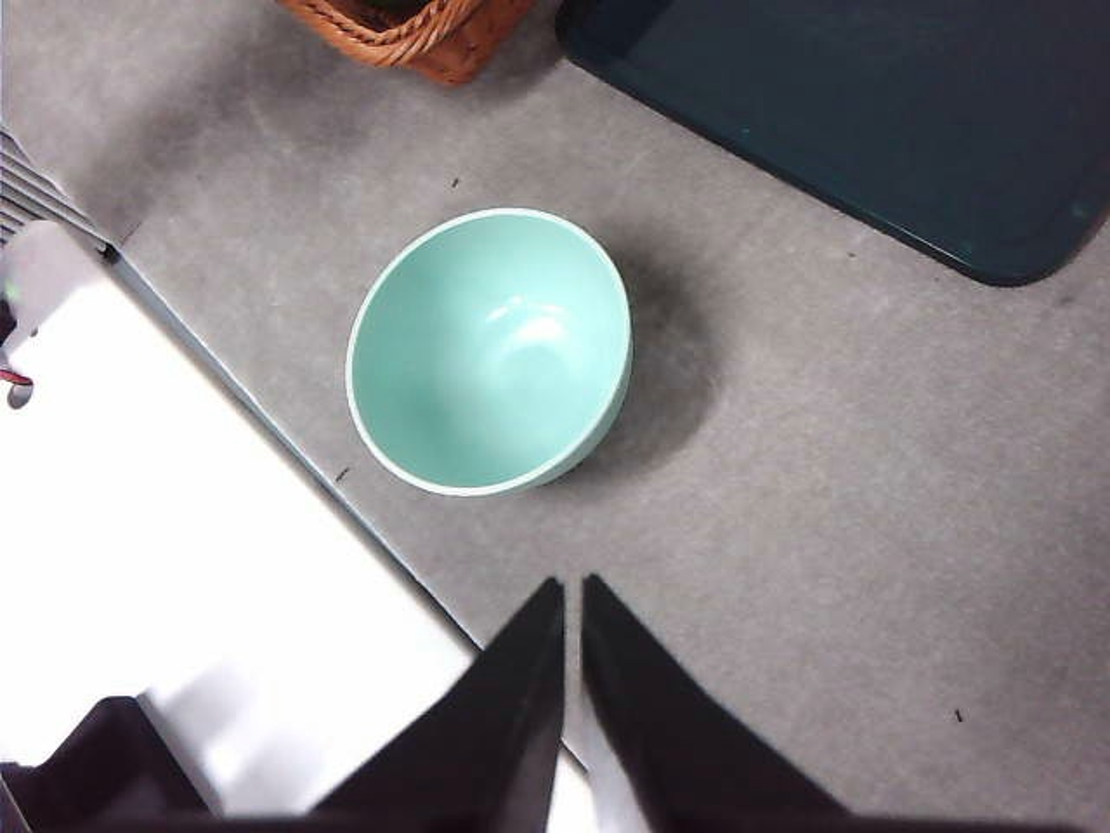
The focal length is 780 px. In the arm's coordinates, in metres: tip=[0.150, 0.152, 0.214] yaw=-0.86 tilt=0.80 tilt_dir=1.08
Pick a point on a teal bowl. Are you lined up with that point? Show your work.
Teal bowl: pixel (489, 353)
Going straight down, the gripper lands at: (744, 666)
Gap right in the image: about -0.104 m
Gap up in the image: about 0.136 m
Image right, in the arm's axes = (cos(yaw), sin(yaw)) = (cos(-0.86), sin(-0.86)) = (0.652, -0.758)
Image up, in the arm's axes = (-sin(yaw), cos(yaw)) = (0.758, 0.652)
Move = gap right * image right + gap up * image up = -0.104 * (0.652, -0.758) + 0.136 * (0.758, 0.652) = (0.035, 0.168) m
Target = tip + move = (0.150, 0.152) + (0.035, 0.168) = (0.185, 0.320) m
Distance to move = sqrt(0.035^2 + 0.168^2) = 0.172 m
Lined up (within 0.02 m)? 0.172 >= 0.02, so no
